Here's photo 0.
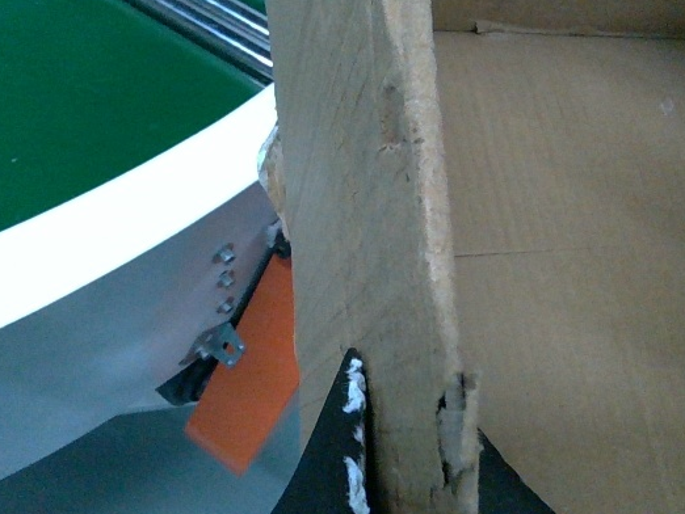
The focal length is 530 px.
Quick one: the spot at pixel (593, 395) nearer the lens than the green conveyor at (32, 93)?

Yes

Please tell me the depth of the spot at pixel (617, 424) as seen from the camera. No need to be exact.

26cm

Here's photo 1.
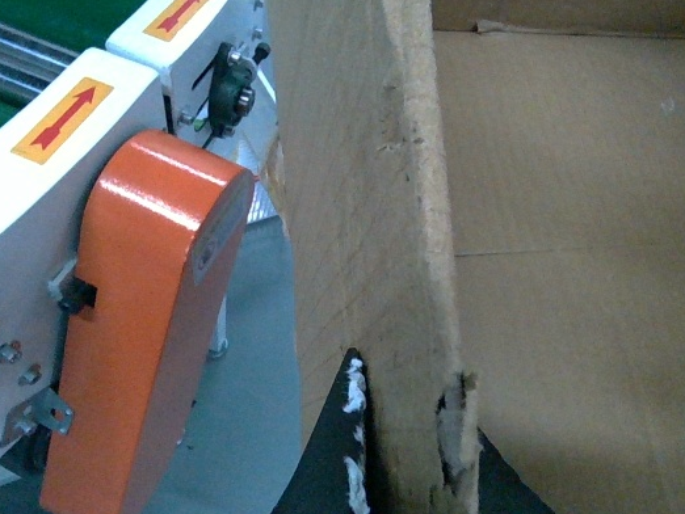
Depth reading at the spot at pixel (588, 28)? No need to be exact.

33cm

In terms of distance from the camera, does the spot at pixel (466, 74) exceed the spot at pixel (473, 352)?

Yes

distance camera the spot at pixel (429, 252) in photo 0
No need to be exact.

7cm

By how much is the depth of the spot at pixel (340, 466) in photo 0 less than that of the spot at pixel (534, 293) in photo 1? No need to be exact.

20cm

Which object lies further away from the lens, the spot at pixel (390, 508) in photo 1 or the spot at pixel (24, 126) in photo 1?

The spot at pixel (24, 126) in photo 1

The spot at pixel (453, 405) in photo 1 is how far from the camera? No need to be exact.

6cm

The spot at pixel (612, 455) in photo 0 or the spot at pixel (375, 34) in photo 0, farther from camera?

The spot at pixel (612, 455) in photo 0

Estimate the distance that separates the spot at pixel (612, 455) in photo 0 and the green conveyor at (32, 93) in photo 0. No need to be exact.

52cm

